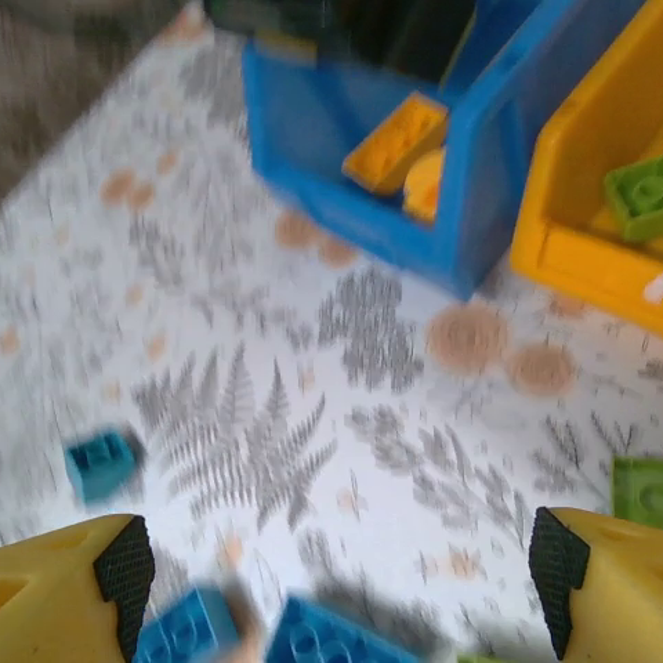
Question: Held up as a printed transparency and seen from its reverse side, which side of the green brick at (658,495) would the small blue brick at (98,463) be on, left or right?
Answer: right

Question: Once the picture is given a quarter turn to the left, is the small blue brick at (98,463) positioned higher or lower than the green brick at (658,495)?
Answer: lower

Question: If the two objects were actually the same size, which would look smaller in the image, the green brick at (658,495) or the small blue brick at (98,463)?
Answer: the small blue brick

